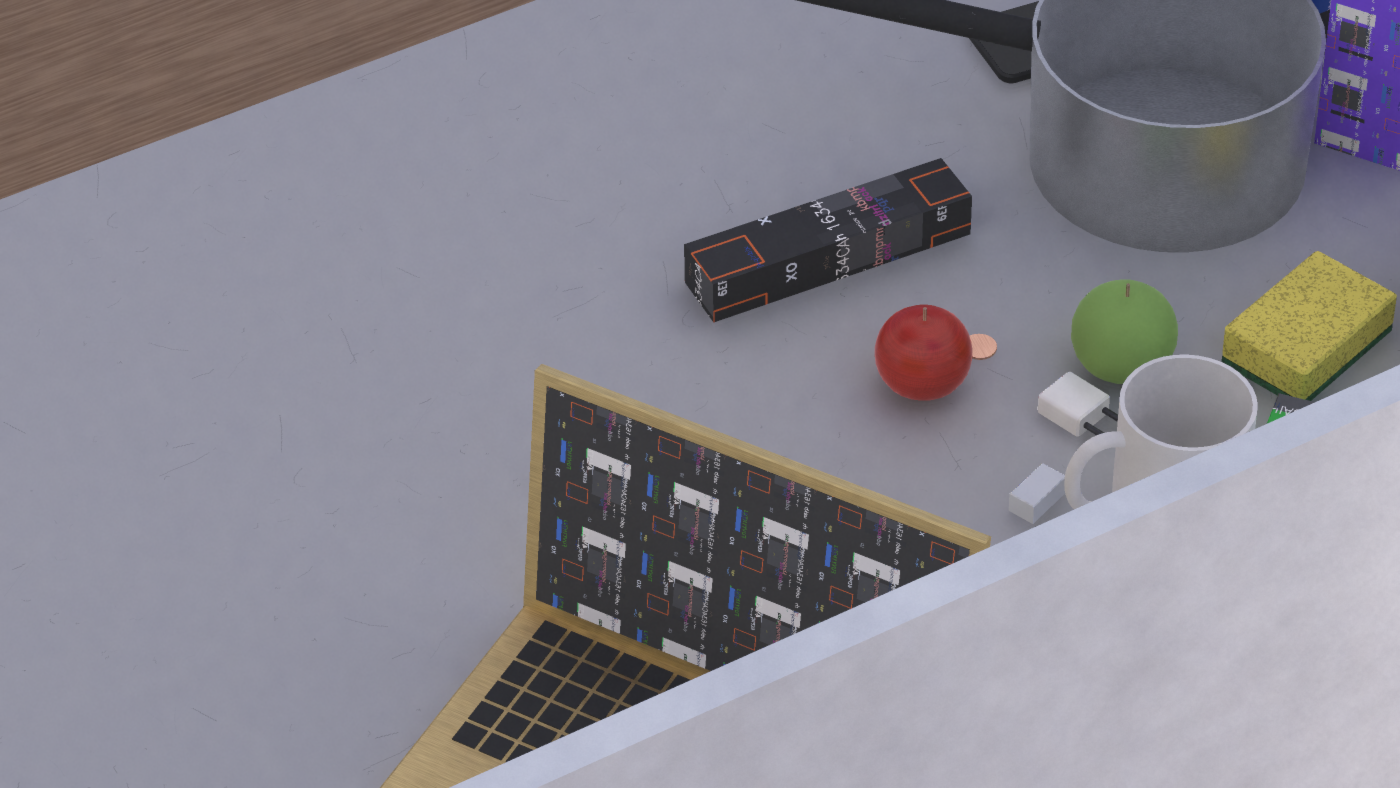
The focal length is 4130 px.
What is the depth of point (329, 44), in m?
4.211
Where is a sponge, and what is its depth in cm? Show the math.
Pixel: (1309, 328)
Endpoints: (1273, 287), (1345, 370)
Apparent size = sqrt((1345 - 1273)**2 + (370 - 287)**2) = 110 px
Actual size ~ 7.4 cm
Distance from the camera = focal length * actual size / apparent size = 4130 * 7.4 / 110 = 277.8 cm
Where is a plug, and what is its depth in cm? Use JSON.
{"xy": [1075, 405], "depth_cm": 270.1}
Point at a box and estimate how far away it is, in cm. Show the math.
Pixel: (827, 239)
Endpoints: (688, 286), (968, 192)
Apparent size = sqrt((968 - 688)**2 + (286 - 192)**2) = 295 px
Actual size ~ 20.4 cm
Distance from the camera = focal length * actual size / apparent size = 4130 * 20.4 / 295 = 285.6 cm
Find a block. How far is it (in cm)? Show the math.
Pixel: (1037, 493)
Endpoints: (1015, 514), (1059, 472)
Apparent size = sqrt((1059 - 1015)**2 + (514 - 472)**2) = 61 px
Actual size ~ 4.0 cm
Distance from the camera = focal length * actual size / apparent size = 4130 * 4.0 / 61 = 270.8 cm
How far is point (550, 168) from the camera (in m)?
2.902
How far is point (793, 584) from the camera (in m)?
2.463
